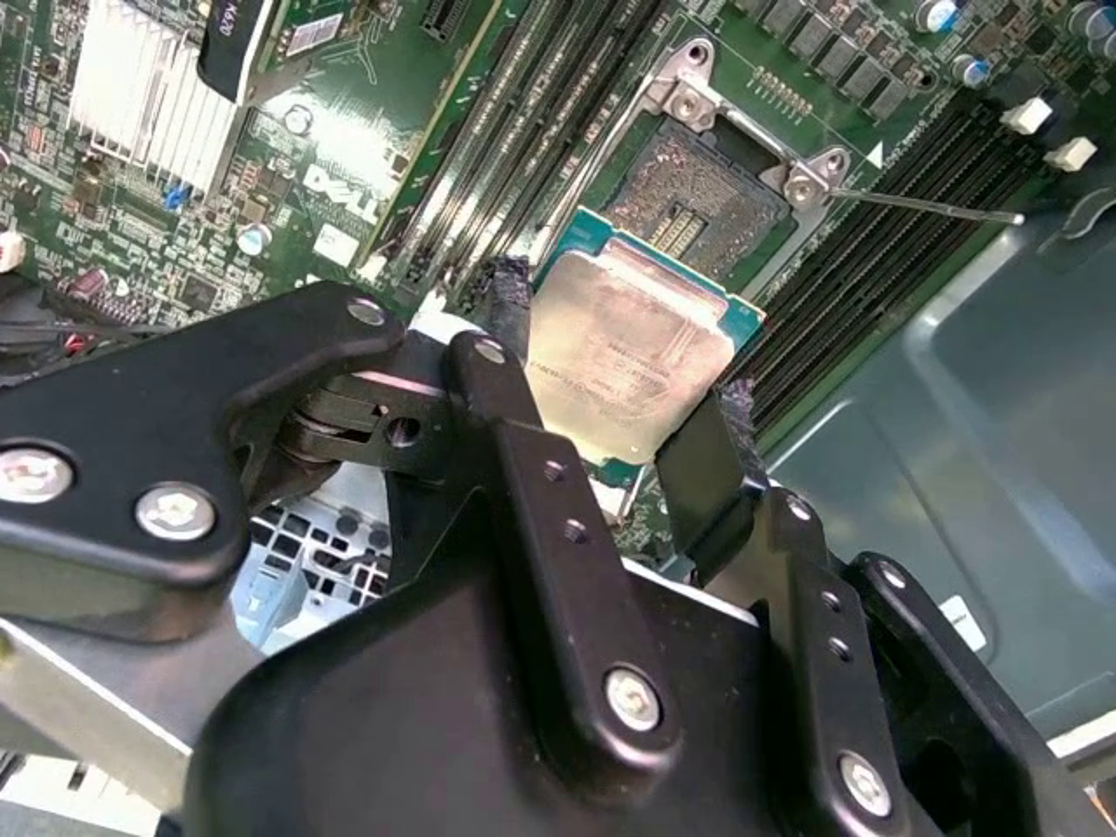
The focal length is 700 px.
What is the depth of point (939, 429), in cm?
21.7
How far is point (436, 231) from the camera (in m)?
0.23
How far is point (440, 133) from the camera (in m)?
0.20
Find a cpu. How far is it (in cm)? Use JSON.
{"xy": [649, 330], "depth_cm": 13.9}
